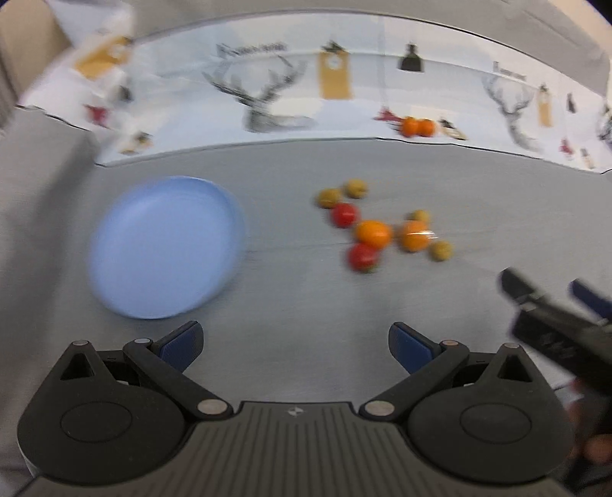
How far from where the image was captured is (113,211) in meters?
0.313

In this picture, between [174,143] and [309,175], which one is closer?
[309,175]

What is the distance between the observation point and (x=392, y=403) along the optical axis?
0.061 meters

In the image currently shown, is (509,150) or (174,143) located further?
(509,150)

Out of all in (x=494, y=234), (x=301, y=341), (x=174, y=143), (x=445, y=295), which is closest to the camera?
(x=301, y=341)

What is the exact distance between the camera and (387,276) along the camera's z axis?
1.022 ft

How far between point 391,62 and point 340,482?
0.619 m

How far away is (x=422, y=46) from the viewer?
0.423m

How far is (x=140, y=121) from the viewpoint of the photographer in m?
0.465

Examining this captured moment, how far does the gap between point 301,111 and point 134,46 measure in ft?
1.184

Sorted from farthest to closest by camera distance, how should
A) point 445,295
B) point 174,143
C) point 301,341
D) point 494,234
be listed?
point 174,143, point 494,234, point 445,295, point 301,341

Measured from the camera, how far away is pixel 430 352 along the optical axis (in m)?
0.095

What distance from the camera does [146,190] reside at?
33.7 cm

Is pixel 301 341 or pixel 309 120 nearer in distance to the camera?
pixel 301 341

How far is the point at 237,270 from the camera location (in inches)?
12.29

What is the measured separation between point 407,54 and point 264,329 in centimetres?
56.5

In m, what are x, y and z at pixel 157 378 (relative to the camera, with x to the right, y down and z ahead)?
(-0.040, 0.035, 0.069)

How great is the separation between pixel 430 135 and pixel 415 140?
0.036m

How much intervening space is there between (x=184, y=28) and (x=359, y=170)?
1.370ft

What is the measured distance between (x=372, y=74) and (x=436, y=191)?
283 mm

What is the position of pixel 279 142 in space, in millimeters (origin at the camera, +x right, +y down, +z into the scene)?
(-31, -181, 433)

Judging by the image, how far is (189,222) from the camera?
329mm

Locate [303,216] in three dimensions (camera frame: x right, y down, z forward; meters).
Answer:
(0.006, -0.049, 0.356)
